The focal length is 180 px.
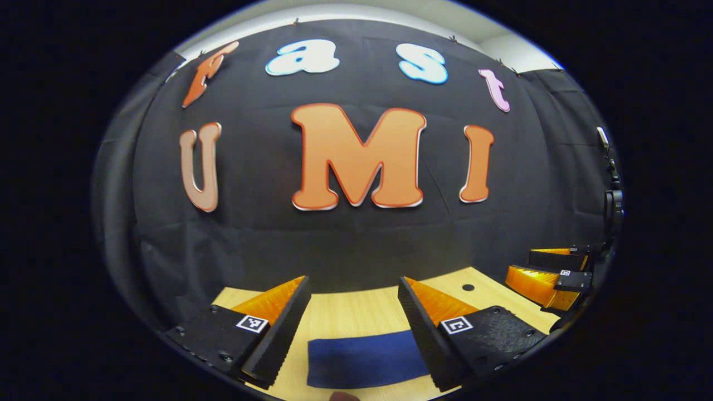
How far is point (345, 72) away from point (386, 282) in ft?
2.673

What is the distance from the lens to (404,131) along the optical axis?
445 millimetres

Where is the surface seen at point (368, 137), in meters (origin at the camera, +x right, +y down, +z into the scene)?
(0.031, -0.198, 0.438)

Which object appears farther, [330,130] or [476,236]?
[476,236]

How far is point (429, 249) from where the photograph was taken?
59.1 cm

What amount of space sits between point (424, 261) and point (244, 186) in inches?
26.49

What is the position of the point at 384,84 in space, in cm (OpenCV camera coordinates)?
(7.9, -38.7, 39.4)

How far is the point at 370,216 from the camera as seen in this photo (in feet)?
1.678

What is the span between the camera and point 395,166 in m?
0.468

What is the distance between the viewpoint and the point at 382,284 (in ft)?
2.007

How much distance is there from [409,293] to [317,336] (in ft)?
1.673

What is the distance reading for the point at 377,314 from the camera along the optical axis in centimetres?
52.4

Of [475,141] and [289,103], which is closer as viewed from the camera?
[289,103]

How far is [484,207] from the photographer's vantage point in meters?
0.589

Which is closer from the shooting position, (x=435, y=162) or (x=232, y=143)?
(x=232, y=143)

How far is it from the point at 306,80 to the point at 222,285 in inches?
35.61

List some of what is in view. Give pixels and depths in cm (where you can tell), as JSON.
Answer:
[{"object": "jeans", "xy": [362, 358]}, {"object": "wooden table", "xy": [356, 312], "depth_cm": 54.0}]

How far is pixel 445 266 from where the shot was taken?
25.18 inches
